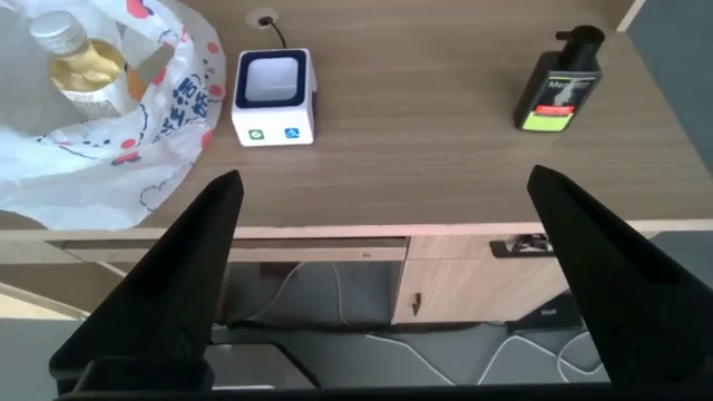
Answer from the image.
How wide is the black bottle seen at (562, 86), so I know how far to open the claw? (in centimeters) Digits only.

6.8

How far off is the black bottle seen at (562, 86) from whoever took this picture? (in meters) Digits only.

0.402

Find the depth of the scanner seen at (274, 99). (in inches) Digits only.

17.2

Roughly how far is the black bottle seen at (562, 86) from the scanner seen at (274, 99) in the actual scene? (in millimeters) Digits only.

329

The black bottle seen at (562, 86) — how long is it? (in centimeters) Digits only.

13.1

